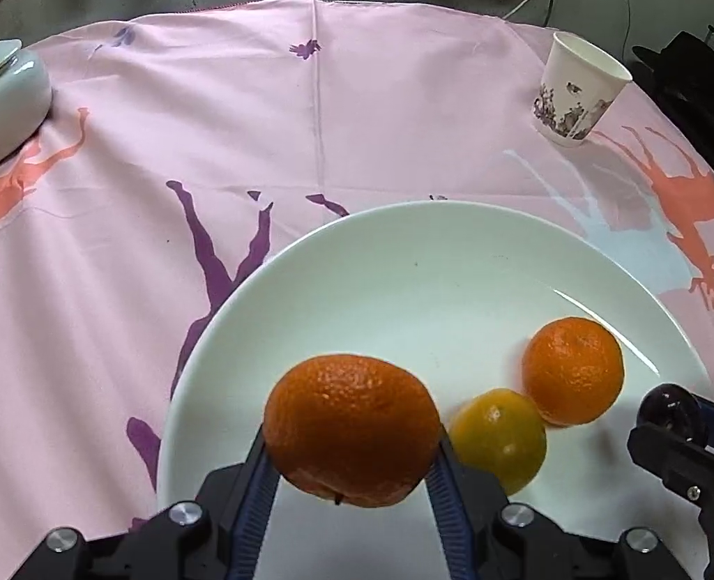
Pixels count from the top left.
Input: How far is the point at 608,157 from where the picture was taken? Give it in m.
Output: 0.312 m
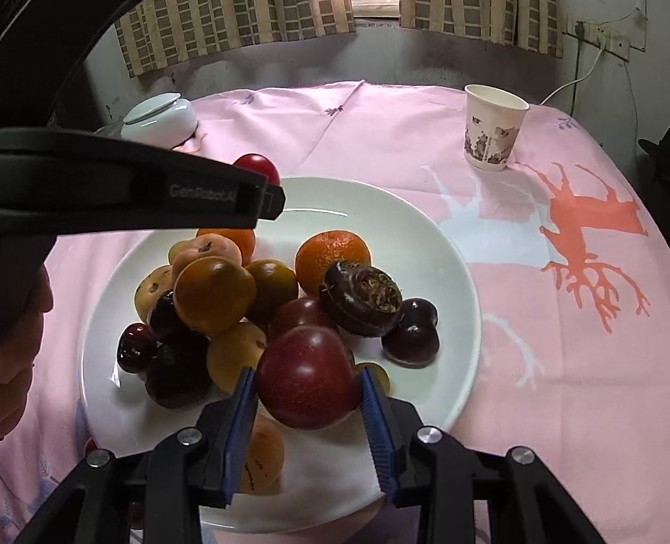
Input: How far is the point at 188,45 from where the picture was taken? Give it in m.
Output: 0.879 m
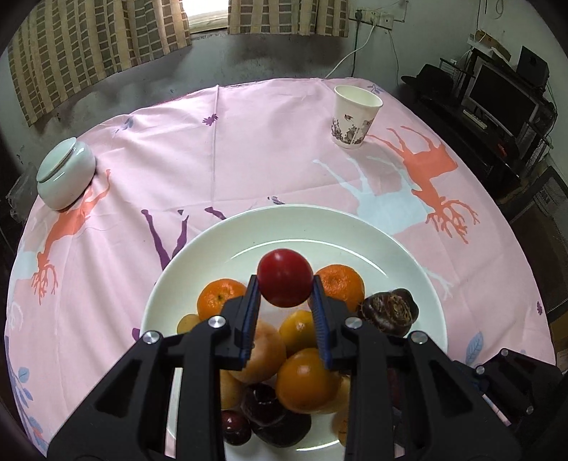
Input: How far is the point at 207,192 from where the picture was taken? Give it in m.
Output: 0.259 m
